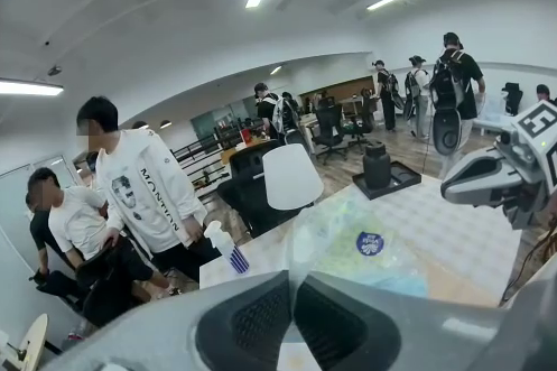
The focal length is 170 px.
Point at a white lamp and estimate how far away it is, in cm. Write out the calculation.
Pixel: (294, 184)
Endpoints: (265, 185), (315, 168)
Size in the image = sqrt((315 - 265)**2 + (185 - 168)**2) = 53 px
Real size ~ 18.0 cm
Depth = focal length * real size / size in the image = 170 * 18.0 / 53 = 57.7 cm
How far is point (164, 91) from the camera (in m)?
2.364
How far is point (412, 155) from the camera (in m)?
2.553
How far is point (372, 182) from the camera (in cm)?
80.1
